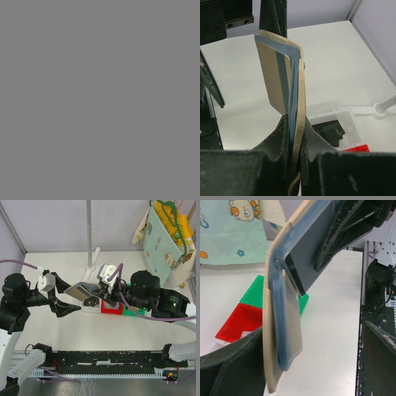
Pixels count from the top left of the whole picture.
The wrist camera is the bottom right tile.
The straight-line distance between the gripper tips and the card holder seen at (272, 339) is 5.2cm.
